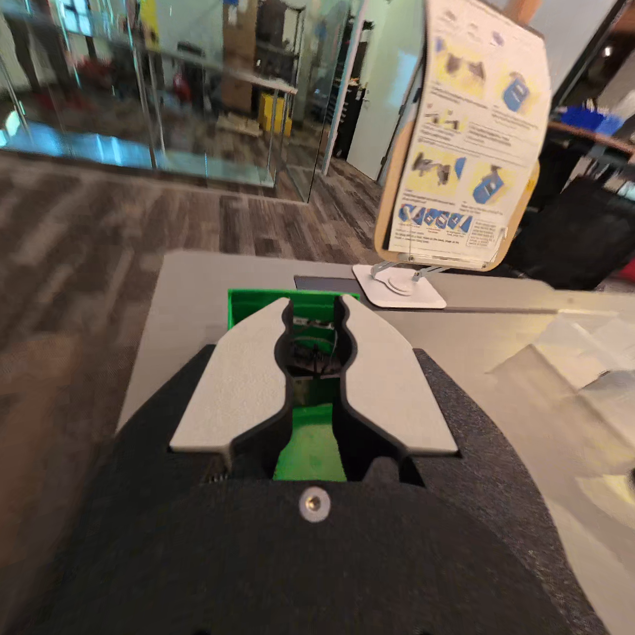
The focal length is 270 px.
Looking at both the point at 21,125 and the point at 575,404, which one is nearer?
the point at 575,404

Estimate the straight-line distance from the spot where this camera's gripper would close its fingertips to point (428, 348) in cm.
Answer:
47.3

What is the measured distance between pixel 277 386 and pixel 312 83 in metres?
6.076

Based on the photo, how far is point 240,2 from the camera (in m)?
3.994

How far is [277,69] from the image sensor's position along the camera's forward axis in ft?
15.414

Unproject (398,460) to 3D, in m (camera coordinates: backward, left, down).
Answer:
(-0.062, -0.019, 0.034)

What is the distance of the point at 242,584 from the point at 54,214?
252.6 cm

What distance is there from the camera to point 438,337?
587 millimetres

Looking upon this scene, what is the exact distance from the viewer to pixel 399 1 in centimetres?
340.7

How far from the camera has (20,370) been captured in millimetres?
1017

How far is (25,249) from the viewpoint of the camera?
1462 mm

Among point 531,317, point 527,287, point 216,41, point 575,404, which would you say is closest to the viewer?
point 575,404

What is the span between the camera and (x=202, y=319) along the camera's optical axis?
46.3cm

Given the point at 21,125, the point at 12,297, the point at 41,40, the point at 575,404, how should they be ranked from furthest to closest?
the point at 41,40 → the point at 21,125 → the point at 12,297 → the point at 575,404

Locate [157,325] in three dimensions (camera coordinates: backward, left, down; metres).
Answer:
(-0.431, 0.258, 0.013)

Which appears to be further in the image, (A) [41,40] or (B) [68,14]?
(A) [41,40]

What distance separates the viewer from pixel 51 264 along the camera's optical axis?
4.688 feet

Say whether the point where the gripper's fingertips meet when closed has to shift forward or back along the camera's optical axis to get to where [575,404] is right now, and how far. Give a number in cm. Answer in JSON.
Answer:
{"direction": "forward", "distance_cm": 39.2}

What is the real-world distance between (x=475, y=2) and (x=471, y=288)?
596 mm

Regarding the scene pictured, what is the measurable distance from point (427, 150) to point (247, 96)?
5883mm

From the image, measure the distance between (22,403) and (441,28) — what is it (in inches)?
60.64

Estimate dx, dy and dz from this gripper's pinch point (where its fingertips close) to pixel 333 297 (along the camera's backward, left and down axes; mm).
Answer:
(-294, -28, -24)

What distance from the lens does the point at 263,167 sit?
3.465 metres

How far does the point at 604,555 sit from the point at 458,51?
0.748 m

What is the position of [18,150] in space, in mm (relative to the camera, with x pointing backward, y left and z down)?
(-2227, 2501, -1395)

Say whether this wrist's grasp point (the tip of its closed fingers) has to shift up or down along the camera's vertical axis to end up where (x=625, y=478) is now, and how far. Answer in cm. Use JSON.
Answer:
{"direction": "down", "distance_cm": 27.0}

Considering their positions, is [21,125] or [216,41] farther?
[216,41]
